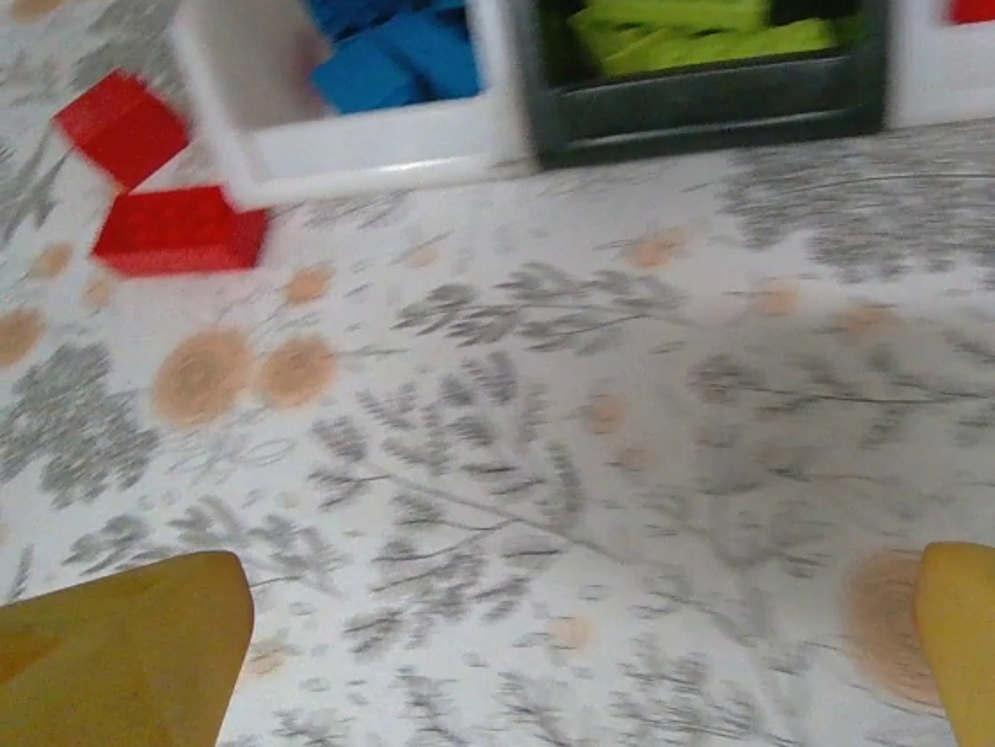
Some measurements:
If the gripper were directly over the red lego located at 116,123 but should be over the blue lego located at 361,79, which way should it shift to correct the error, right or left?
right
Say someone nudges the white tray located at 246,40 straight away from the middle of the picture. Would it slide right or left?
left
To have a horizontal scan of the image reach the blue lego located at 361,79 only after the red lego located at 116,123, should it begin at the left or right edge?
left
